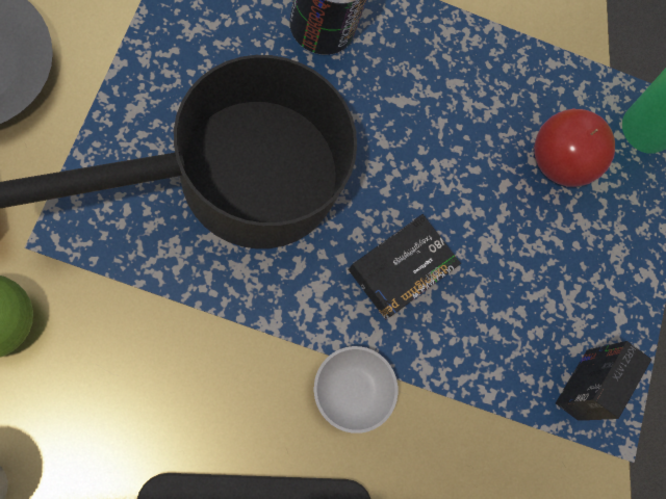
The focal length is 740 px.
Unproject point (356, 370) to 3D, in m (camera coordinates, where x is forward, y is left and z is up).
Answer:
(0.733, -0.023, -0.121)

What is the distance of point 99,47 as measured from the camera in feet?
2.562

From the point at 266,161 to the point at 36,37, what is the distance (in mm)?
266

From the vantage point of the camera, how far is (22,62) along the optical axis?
2.483ft

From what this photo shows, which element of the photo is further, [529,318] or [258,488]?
[529,318]

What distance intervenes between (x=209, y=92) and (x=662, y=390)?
128.1cm

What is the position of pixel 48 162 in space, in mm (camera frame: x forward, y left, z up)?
(742, 287, 88)

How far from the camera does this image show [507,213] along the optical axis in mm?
806

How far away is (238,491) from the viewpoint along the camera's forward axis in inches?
26.97

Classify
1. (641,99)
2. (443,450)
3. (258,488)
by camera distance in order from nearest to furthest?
(258,488)
(443,450)
(641,99)

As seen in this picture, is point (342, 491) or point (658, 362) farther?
point (658, 362)

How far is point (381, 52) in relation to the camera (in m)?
0.830

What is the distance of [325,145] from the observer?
0.787m

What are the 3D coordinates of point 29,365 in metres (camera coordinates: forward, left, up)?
(0.692, 0.285, -0.109)

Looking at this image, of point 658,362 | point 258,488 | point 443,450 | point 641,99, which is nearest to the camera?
point 258,488

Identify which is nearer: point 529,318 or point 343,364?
point 343,364

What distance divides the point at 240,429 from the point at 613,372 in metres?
0.358

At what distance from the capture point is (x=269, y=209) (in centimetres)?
76.0

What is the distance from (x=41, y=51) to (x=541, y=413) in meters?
0.633

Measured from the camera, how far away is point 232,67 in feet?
2.306

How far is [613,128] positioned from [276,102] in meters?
0.393

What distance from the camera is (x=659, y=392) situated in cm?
158.1

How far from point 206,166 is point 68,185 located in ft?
0.551
